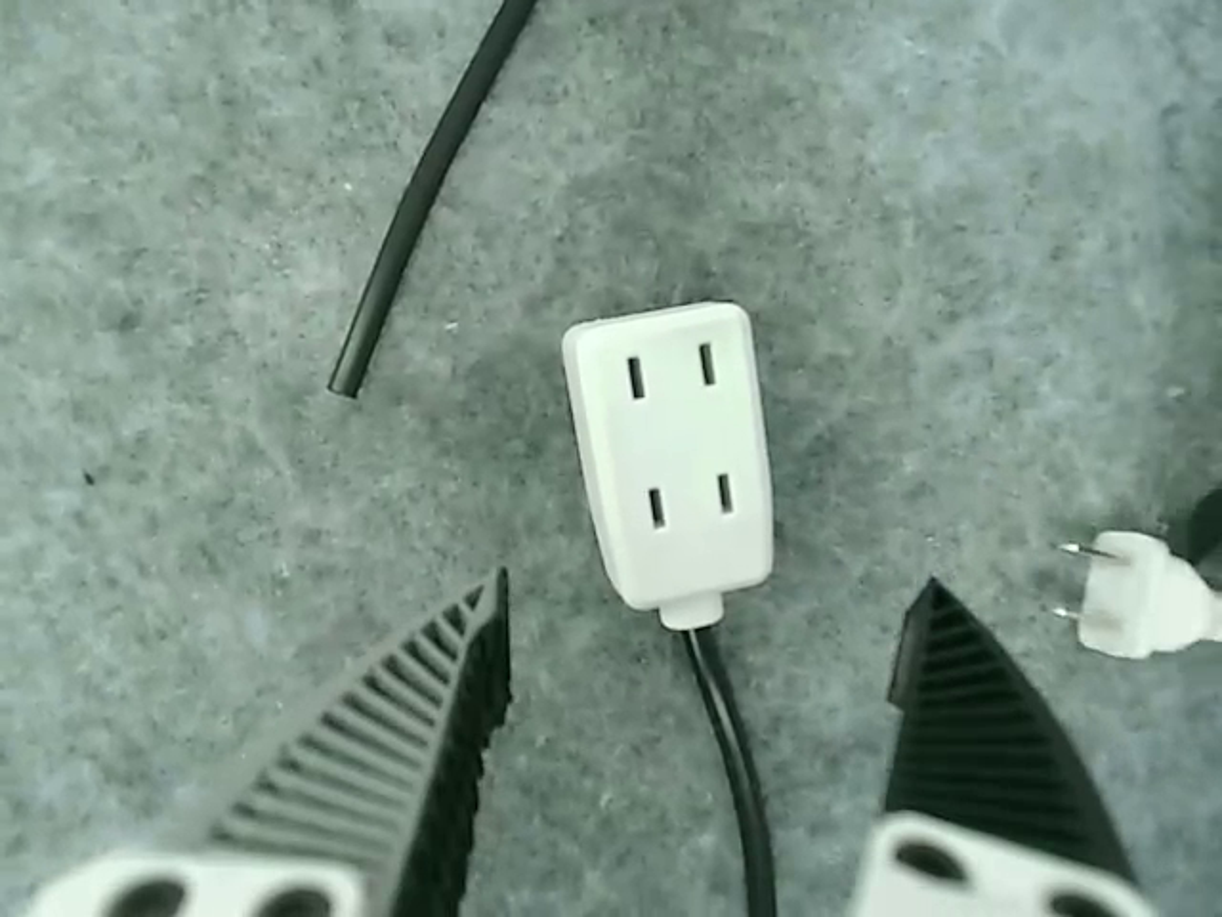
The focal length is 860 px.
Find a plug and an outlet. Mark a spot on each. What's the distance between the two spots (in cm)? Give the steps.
Plug: at (1140, 598), depth ~ 16.6 cm
Outlet: at (669, 461), depth ~ 14.2 cm
Difference across the image ~ 9.6 cm
Depth difference = 16.6 - 14.2 = 2.4 cm
Distance = sqrt(difference across the image**2 + depth difference**2) = sqrt(9.6**2 + 2.4**2) = 9.9 cm
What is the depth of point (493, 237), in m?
0.16
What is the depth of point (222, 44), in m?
0.15
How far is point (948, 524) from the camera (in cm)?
17.3
